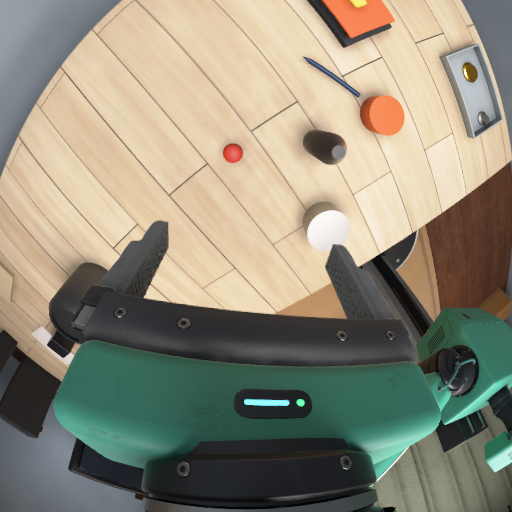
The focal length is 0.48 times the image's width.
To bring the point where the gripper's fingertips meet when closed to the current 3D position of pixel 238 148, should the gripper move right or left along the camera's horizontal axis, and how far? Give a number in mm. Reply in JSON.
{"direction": "left", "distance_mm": 33}

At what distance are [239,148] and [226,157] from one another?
33 millimetres

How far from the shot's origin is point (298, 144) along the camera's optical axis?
1.635 ft

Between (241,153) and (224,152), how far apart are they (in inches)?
1.40

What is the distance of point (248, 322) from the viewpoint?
2.95 inches

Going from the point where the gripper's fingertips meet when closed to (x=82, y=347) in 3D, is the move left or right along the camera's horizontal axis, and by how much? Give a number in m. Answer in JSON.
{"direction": "left", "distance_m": 0.044}

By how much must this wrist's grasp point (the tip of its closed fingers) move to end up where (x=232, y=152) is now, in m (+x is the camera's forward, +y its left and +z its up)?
(0.316, 0.045, 0.206)

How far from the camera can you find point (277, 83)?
1.397ft

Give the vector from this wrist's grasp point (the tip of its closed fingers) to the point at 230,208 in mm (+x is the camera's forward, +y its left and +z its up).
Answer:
(410, 57, 105)

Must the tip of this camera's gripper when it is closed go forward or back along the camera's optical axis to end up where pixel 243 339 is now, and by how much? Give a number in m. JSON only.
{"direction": "back", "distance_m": 0.096}

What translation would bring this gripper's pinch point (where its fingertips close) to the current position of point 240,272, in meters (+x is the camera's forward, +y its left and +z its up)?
(0.508, 0.039, -0.052)

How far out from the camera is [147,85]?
40.9 cm

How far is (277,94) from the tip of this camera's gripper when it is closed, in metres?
0.43

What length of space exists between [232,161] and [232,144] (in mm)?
39

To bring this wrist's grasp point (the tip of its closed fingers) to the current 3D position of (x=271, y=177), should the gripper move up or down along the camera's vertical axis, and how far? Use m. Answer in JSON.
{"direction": "up", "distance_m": 0.169}

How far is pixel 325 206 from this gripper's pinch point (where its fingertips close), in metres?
0.42

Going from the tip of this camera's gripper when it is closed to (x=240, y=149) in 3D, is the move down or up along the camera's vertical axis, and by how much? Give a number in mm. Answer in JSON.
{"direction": "up", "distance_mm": 217}

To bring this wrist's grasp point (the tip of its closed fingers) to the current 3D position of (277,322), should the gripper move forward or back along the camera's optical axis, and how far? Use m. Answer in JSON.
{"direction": "back", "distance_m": 0.088}

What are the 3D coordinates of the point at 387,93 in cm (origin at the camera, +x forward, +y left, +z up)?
(42.6, -30.1, 37.2)

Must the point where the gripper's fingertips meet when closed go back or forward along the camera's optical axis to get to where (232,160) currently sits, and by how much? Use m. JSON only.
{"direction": "forward", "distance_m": 0.325}
